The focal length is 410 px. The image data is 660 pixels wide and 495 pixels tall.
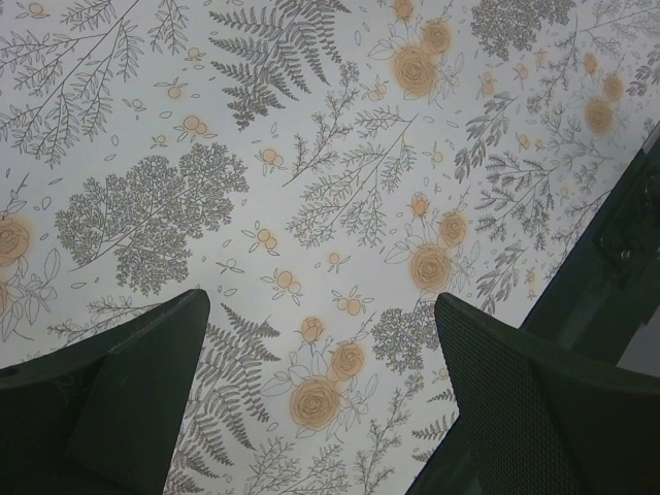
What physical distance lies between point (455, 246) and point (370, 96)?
0.487ft

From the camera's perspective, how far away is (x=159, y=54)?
0.932 feet

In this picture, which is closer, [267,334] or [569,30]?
[267,334]

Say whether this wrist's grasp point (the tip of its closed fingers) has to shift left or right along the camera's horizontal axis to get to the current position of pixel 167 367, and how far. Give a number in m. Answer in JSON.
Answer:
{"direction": "left", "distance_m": 0.043}

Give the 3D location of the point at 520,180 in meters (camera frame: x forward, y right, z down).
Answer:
(0.383, 0.189, -0.067)

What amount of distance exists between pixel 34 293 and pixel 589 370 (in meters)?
0.295

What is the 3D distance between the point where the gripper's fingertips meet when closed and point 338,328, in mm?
176

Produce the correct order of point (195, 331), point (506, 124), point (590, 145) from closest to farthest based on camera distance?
point (195, 331) < point (506, 124) < point (590, 145)

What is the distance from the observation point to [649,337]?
0.432m

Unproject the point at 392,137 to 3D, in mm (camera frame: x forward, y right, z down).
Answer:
(341, 59, -96)

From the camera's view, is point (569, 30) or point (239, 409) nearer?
point (239, 409)

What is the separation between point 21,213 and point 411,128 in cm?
29.6

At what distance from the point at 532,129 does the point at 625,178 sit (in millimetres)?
133

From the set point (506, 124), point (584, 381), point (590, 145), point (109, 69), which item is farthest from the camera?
point (590, 145)

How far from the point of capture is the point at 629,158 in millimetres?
432

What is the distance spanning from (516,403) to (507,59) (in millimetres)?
391

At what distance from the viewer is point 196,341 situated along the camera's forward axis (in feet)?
0.461

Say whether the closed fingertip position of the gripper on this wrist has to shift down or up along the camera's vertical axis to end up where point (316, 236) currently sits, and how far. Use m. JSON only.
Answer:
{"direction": "up", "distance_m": 0.029}

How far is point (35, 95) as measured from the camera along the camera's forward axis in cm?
25.9

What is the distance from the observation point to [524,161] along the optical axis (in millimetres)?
386

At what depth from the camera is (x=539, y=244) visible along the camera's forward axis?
0.387 metres

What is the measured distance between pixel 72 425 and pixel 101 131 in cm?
25.1

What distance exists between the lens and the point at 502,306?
14.60 inches

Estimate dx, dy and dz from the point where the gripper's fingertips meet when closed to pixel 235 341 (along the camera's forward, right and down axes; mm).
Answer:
(145, -61, 48)

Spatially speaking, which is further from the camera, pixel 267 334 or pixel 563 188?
pixel 563 188

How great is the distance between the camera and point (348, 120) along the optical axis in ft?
1.077

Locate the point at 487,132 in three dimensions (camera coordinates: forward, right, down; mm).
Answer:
(373, 153, -110)
